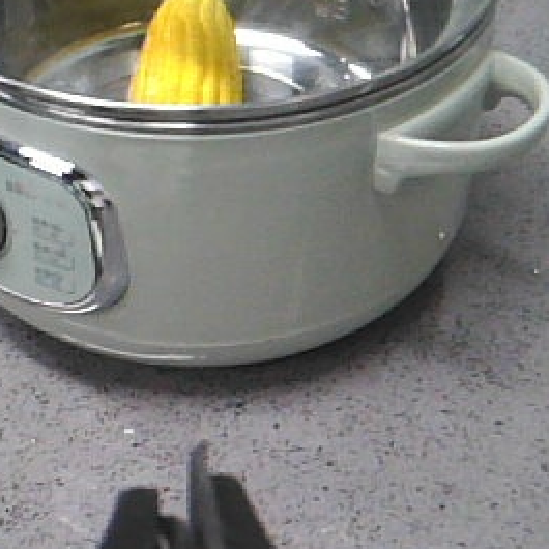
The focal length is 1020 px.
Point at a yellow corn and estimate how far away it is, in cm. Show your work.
Position in the image: (187, 48)
Edges: (143, 45), (234, 41)
Size in pixels = √((234 − 143)² + (45 − 41)²) = 91 px
Physical size ≈ 4.0 cm
Depth = focal length × physical size / size in pixels = 1020 × 4.0 / 91 = 44.8 cm
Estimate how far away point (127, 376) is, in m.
0.430
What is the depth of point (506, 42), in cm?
61.0
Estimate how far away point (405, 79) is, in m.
0.341
